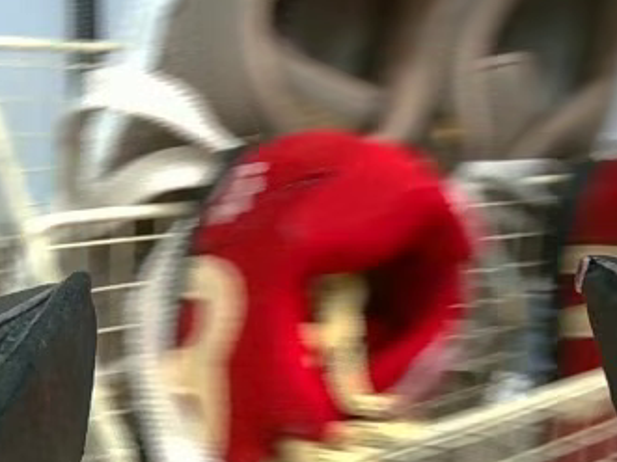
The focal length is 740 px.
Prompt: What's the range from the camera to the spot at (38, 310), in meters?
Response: The depth is 0.081 meters.

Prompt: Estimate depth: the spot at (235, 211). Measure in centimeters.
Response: Its depth is about 15.8 centimeters.

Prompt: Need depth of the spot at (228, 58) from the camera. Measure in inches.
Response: Roughly 7.4 inches from the viewpoint.

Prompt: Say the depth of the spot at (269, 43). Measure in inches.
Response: Its depth is about 7.7 inches.

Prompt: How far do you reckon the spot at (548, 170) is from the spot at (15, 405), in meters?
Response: roughly 0.238 meters

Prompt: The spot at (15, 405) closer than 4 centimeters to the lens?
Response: no

